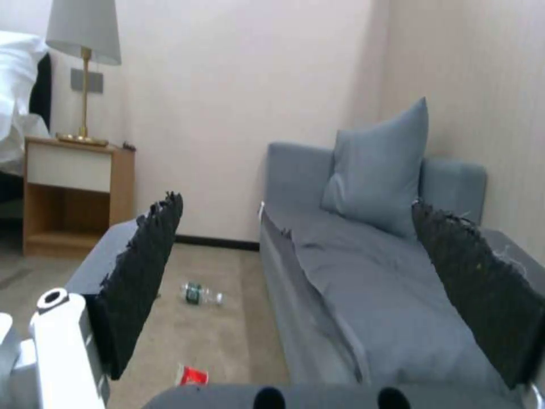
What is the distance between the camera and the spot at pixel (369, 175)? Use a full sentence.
From the viewpoint of this photo, the spot at pixel (369, 175) is 5 ft away.
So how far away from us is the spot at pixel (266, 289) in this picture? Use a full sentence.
The camera is separated from the spot at pixel (266, 289) by 5 ft.
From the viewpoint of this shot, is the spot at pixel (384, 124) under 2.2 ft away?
no
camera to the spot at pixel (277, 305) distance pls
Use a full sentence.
Judging by eye, the spot at pixel (277, 305) is 3 ft from the camera.
